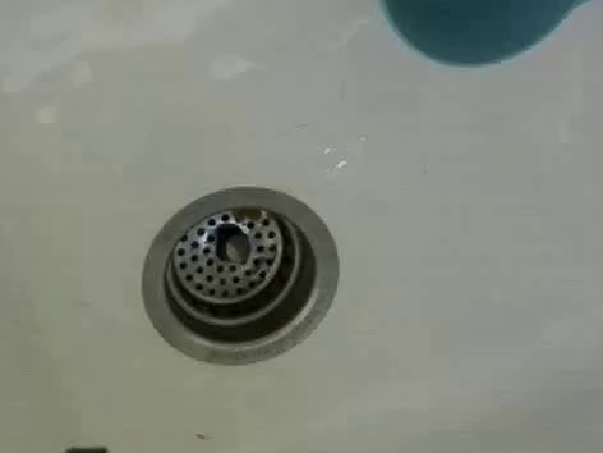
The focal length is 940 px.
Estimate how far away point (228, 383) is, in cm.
57.6
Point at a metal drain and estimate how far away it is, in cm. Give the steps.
Location: (243, 251)
Edges: (143, 275), (337, 275)
Apparent size = 337 - 143 = 194 px
Actual size: about 11.4 cm
Depth = focal length * actual size / apparent size = 940 * 11.4 / 194 = 55.2 cm
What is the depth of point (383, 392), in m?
0.594
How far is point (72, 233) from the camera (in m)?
0.509
